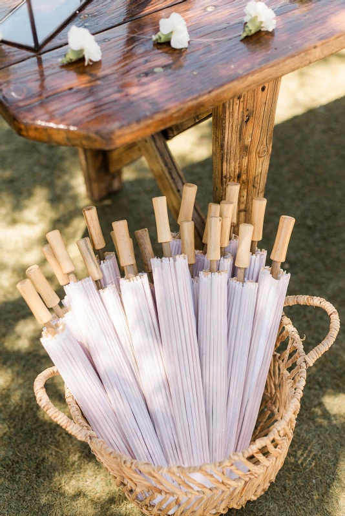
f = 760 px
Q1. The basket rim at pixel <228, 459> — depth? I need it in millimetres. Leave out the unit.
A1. 1304

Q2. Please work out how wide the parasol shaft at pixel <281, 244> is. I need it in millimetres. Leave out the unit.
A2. 27

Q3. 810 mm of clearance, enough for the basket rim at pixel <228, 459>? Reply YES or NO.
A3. YES

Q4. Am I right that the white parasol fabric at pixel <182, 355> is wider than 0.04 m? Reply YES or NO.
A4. YES

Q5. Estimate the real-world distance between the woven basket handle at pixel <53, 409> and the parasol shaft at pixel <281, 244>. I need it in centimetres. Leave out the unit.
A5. 53.3

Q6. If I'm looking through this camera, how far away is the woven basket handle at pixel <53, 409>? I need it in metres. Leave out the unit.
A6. 1.366

